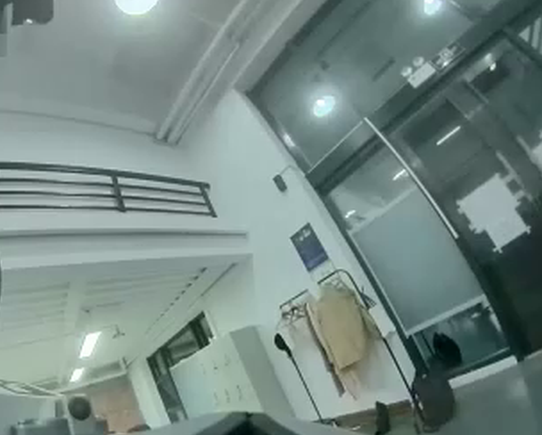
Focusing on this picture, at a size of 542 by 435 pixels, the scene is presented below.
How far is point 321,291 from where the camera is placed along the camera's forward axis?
94.24 inches

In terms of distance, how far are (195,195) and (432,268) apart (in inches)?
111.01

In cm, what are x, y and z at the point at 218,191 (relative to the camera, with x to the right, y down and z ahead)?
(-69.8, -35.8, 361.7)

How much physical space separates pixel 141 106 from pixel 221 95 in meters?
1.102

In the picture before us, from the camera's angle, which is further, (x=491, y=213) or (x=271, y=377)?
(x=271, y=377)

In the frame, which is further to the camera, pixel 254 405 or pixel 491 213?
pixel 254 405

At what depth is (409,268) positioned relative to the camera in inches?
94.61

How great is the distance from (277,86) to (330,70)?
2.509 ft

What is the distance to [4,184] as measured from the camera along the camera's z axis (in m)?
1.881

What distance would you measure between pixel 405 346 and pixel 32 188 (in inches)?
154.29

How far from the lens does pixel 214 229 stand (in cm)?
298.1

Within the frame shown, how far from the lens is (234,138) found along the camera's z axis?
3490mm

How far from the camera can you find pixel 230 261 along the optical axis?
10.281 ft

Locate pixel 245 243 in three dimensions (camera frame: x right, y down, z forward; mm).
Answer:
(-311, 307, 3246)

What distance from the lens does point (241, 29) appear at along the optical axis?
312.2 cm

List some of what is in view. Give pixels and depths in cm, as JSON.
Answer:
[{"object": "coat rack", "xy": [341, 323], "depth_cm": 219.6}]

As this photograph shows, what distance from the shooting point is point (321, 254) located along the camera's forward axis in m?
2.661
